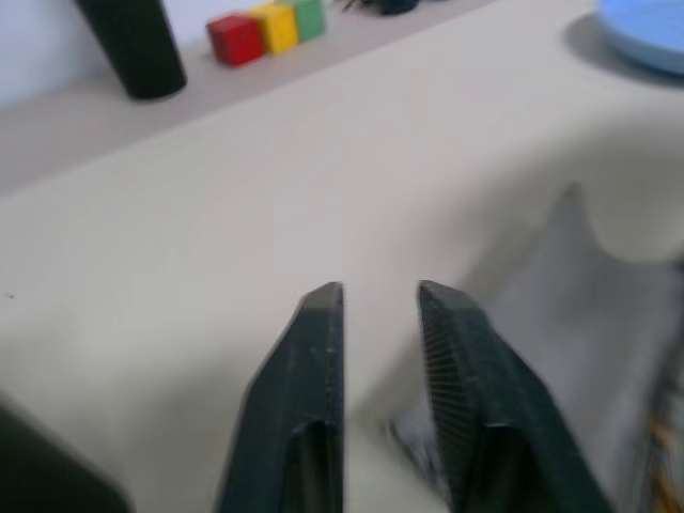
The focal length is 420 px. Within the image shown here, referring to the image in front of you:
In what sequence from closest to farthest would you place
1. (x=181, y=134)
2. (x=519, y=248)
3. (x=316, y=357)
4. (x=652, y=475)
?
(x=316, y=357) → (x=652, y=475) → (x=519, y=248) → (x=181, y=134)

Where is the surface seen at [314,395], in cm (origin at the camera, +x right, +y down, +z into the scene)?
(-0.4, 2.0, 6.2)

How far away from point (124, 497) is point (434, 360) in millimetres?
146

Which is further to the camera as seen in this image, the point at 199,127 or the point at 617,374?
the point at 199,127

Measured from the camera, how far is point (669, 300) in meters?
0.192

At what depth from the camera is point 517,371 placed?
0.222 feet

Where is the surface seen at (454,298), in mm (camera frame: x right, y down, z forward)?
(22, 8, 85)

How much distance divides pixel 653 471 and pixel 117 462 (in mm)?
202

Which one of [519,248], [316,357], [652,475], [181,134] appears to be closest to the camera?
[316,357]

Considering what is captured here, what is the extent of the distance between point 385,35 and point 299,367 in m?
0.479

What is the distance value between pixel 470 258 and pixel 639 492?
11.6cm

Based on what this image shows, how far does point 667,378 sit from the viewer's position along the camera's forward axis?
16.8cm

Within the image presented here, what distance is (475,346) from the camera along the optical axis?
70mm

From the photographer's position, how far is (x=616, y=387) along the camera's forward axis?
168 millimetres

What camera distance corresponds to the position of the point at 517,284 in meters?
0.203

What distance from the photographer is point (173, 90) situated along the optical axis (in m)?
0.426

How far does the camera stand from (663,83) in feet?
1.059

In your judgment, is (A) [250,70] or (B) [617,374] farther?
(A) [250,70]

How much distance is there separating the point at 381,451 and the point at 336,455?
107 millimetres

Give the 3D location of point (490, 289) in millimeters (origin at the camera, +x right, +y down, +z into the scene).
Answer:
(71, 15, 205)

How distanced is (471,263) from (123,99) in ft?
1.323

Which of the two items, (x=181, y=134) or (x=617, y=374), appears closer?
(x=617, y=374)

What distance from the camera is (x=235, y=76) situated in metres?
0.440
